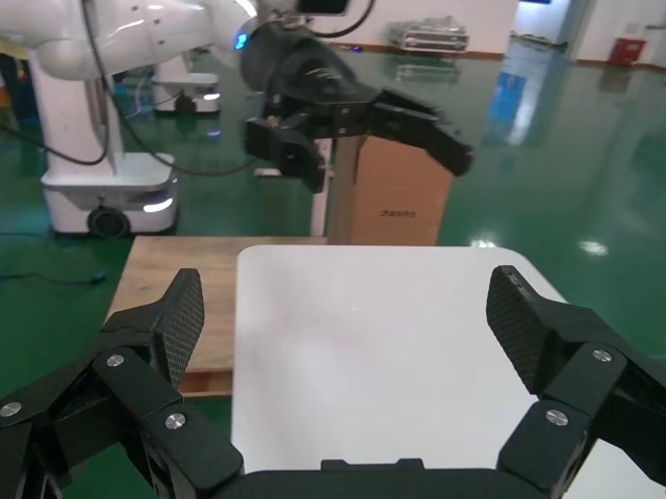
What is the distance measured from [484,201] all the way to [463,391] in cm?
197.1

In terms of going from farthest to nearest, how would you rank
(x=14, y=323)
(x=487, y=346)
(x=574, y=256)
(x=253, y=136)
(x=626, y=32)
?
(x=626, y=32), (x=574, y=256), (x=14, y=323), (x=487, y=346), (x=253, y=136)

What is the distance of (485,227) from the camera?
2196 mm

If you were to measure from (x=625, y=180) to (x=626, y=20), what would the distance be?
11.020 ft

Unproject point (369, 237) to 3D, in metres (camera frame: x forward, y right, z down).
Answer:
(1.330, 0.107, -0.035)

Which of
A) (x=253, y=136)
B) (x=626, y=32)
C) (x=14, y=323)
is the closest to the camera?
(x=253, y=136)

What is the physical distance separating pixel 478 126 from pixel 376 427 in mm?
3093

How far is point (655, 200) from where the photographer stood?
249.9cm

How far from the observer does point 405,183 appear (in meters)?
1.251

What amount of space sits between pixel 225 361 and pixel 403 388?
777 millimetres

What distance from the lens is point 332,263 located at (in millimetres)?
769

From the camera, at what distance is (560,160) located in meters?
2.868

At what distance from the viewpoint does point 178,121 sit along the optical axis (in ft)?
9.969

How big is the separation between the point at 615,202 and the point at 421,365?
7.734 ft

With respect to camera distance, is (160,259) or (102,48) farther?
(160,259)

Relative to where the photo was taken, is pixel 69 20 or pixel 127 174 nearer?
pixel 69 20

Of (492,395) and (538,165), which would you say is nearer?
(492,395)

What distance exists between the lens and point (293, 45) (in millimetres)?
346

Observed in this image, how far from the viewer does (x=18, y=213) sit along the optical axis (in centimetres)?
198.8

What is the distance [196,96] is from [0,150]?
120.3 centimetres

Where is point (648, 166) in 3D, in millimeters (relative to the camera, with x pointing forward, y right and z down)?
(2863, 1965, -515)

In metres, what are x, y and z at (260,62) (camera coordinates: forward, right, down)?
(0.366, -0.059, -0.151)

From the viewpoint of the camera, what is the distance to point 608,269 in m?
1.949
